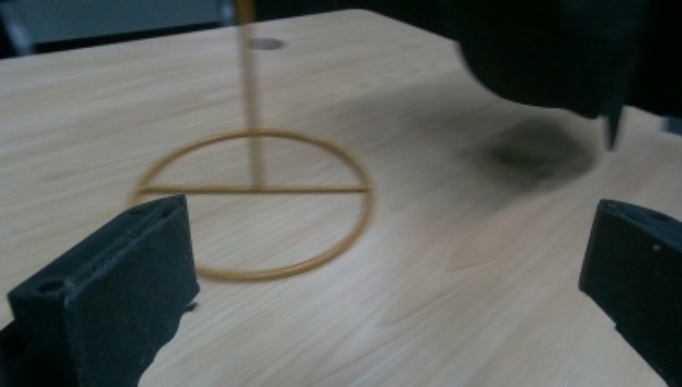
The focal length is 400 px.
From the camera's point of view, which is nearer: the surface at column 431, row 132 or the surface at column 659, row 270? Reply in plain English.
Of the surface at column 431, row 132 and the surface at column 659, row 270, the shallower in depth is the surface at column 659, row 270.
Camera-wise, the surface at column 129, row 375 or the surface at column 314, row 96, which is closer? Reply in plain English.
Looking at the surface at column 129, row 375 and the surface at column 314, row 96, the camera sits closer to the surface at column 129, row 375.
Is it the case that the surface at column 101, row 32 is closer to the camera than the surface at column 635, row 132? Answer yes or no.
no
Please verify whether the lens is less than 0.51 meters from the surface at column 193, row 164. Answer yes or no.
yes
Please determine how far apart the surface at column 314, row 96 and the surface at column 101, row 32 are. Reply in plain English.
The distance of the surface at column 314, row 96 from the surface at column 101, row 32 is about 1.568 meters.
